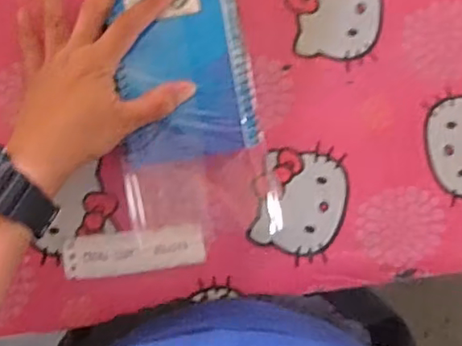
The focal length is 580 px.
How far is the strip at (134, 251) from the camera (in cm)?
44.7
